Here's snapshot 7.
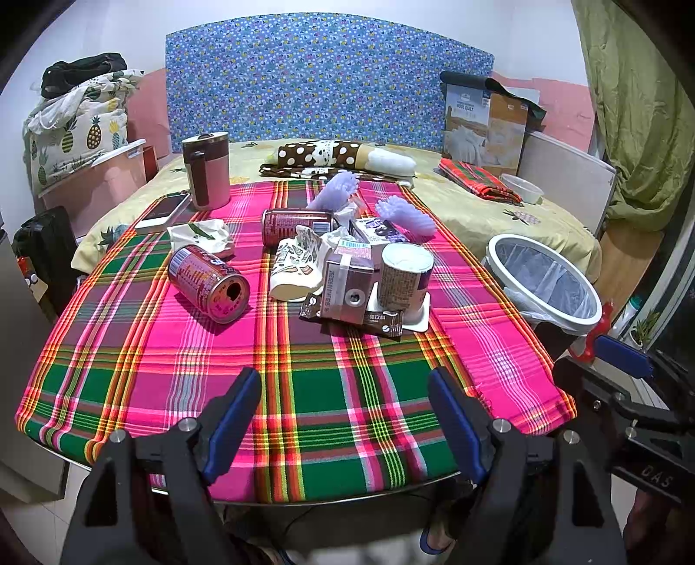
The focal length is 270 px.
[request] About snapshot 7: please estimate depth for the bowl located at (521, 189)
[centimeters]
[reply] 97.1cm.
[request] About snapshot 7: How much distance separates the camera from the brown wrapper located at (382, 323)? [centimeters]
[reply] 23.5cm.
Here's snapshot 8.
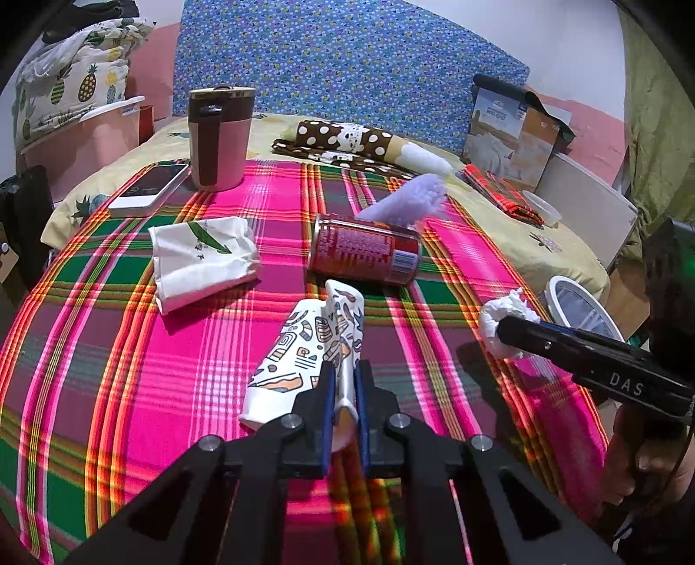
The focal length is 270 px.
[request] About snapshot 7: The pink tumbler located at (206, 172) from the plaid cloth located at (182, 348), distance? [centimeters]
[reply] 30.7cm.
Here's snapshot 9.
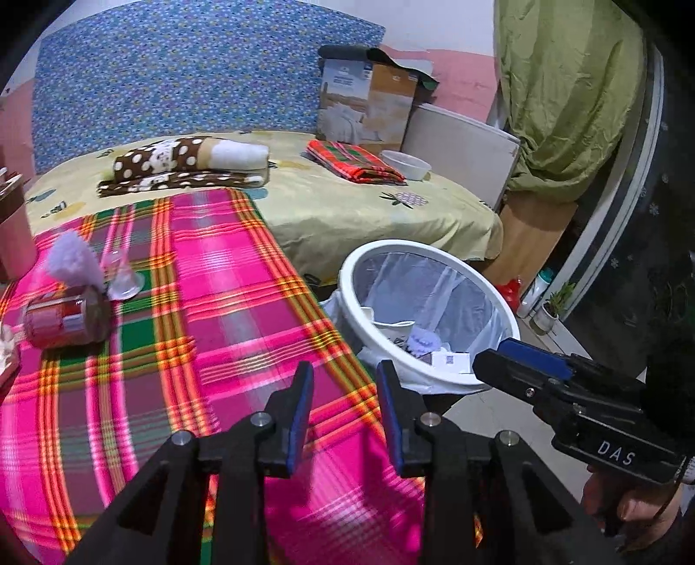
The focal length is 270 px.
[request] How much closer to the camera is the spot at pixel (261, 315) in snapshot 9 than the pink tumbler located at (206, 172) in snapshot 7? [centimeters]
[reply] 12.9cm.
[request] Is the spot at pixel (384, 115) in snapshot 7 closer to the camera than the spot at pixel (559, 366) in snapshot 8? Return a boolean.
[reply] False
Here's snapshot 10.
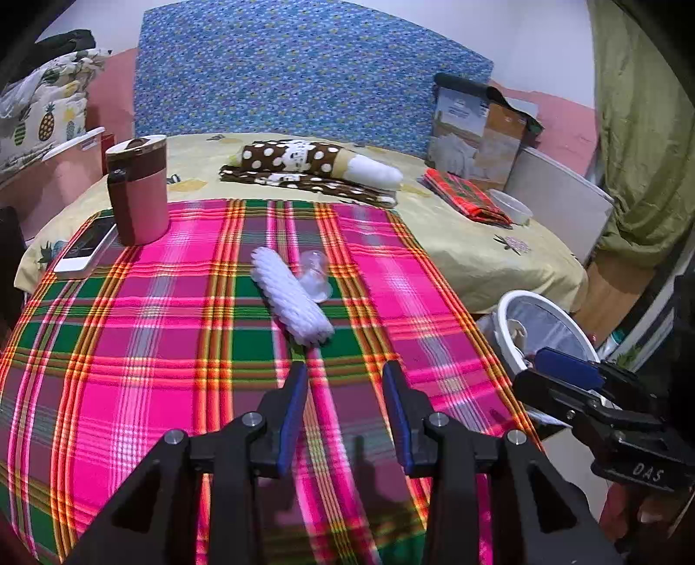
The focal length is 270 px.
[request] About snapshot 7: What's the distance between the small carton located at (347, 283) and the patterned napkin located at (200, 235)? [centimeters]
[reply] 19.7cm.
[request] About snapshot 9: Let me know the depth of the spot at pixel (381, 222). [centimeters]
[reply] 64.8cm.
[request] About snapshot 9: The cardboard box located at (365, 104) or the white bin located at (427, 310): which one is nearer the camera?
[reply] The white bin.
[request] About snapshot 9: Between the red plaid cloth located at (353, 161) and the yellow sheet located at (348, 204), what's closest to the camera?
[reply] The yellow sheet.
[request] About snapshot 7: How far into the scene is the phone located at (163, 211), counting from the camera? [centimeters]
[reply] 39.1cm.
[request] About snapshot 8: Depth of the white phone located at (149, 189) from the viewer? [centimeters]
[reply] 25.2cm.
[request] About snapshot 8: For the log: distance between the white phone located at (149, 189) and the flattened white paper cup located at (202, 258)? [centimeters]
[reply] 21.0cm.
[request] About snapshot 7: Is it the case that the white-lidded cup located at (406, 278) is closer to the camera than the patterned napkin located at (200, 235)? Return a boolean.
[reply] True
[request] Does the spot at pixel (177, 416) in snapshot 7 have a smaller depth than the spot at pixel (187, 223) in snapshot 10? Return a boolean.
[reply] True
